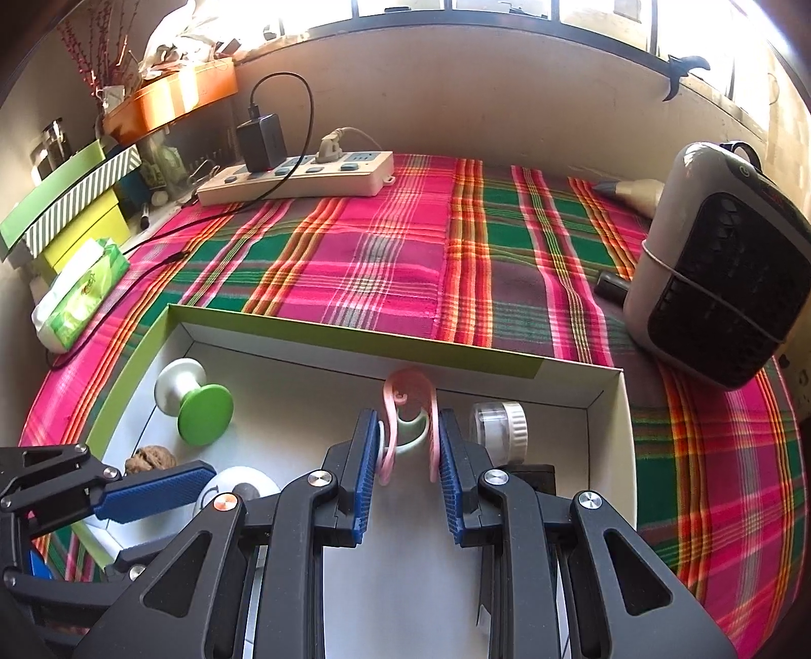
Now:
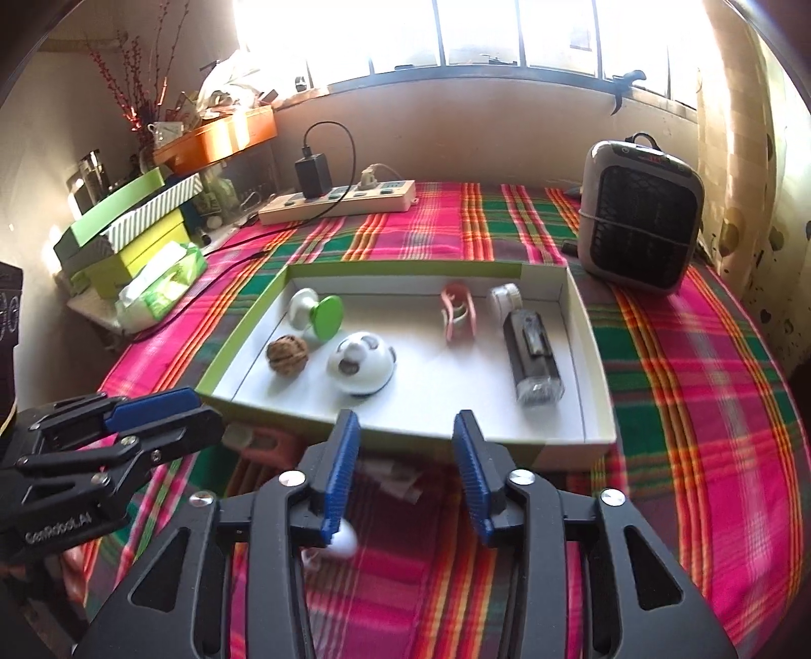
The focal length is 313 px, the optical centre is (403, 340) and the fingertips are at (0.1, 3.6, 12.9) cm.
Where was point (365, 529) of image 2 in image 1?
out of view
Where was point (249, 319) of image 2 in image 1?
[122, 386]
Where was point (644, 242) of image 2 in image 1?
[727, 320]
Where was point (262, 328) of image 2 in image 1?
[139, 401]
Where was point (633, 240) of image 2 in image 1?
[713, 314]
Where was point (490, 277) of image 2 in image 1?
[480, 371]
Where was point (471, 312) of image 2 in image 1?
[433, 435]
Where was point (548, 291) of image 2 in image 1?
[575, 397]
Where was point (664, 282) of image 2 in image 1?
[734, 379]
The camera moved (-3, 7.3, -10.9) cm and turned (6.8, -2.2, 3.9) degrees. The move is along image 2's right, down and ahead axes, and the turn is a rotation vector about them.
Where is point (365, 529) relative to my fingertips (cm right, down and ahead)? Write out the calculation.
Match in image 1: out of view, so can't triangulate
Estimated depth ≈ 13.6 cm
Right of the camera ≈ -1.9 cm
Down from the camera ≈ 9.5 cm
Offset = (right, down, depth) − fingertips = (-1.9, 9.5, 13.6) − (0.1, 3.6, 12.9) = (-2.0, 5.9, 0.7) cm
Between the fingers? no
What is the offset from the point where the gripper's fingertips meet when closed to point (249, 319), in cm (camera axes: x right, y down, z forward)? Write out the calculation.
Match in image 1: (122, 386)
Lens distortion: too large to triangulate
Estimated depth ≈ 21.9 cm
Right of the camera ≈ -11.8 cm
Down from the camera ≈ -1.6 cm
Offset = (right, down, depth) − fingertips = (-11.8, -1.6, 21.9) − (0.1, 3.6, 12.9) = (-11.9, -5.2, 9.0) cm
Between the fingers? no
